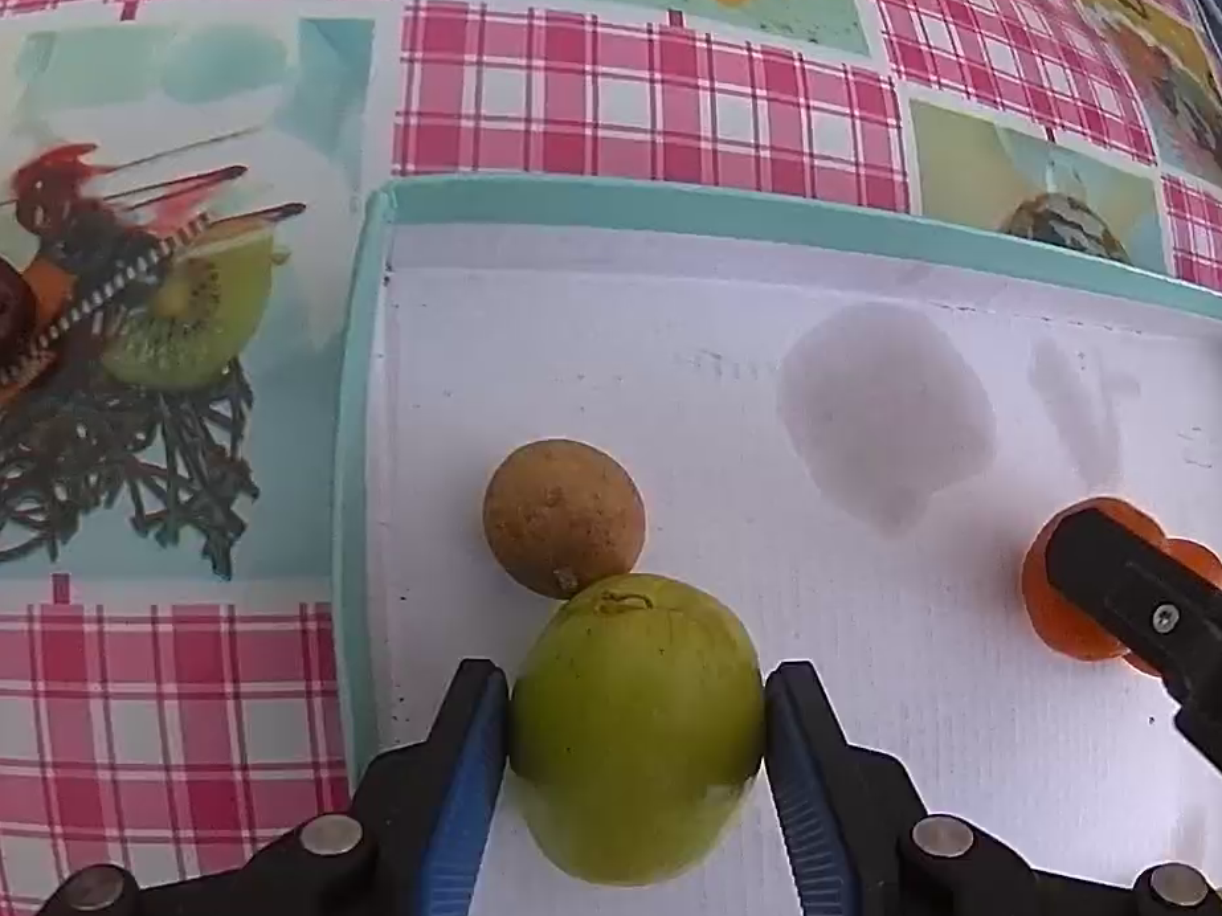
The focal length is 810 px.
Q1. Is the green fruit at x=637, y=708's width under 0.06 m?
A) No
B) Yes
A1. B

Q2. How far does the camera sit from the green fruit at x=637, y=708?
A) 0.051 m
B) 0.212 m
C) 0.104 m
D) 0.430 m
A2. C

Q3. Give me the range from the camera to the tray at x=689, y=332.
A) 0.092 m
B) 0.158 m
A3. B

